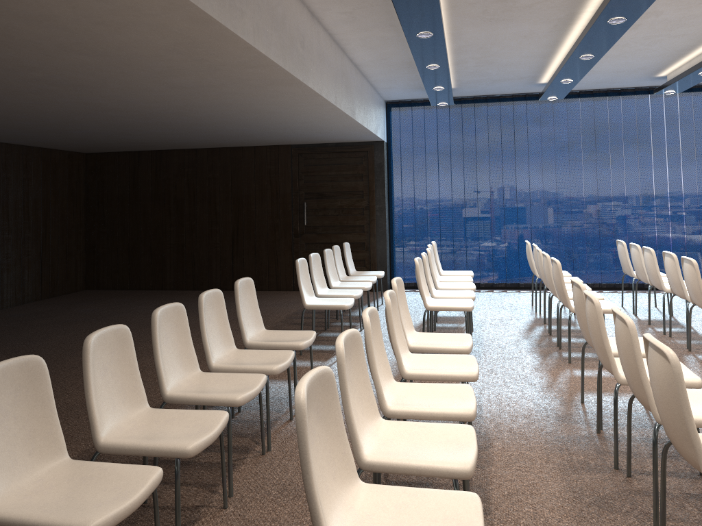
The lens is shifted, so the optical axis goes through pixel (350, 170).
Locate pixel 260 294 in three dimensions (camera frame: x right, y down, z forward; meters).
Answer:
(-1.45, 2.01, 9.70)

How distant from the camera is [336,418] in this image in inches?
81.2

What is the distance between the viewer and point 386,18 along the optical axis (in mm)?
5596

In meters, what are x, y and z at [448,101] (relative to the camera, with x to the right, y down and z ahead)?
(1.43, -1.02, 8.87)

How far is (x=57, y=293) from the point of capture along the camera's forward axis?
10.0 m

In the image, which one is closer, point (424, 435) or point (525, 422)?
point (424, 435)

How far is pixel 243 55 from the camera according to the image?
4.06 meters

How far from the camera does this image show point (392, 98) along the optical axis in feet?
32.4

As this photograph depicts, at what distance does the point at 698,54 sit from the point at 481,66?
2.57 metres

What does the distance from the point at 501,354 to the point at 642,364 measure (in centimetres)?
304

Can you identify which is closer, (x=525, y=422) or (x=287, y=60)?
(x=525, y=422)

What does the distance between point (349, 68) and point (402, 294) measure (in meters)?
3.42

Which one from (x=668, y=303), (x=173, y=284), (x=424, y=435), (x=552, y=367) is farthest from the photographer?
(x=173, y=284)

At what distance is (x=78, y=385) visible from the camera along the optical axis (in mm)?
4931

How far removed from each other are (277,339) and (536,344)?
2887 mm

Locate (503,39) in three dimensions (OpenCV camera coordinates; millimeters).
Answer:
(1625, -1396, 6401)

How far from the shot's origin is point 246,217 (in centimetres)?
1024

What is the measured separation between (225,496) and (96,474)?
853mm

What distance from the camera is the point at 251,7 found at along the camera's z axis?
383 centimetres

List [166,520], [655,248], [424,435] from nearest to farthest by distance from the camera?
[424,435] → [166,520] → [655,248]

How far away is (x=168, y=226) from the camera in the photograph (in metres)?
10.5

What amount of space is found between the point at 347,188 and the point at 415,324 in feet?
11.0

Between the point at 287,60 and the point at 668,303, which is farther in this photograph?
the point at 668,303
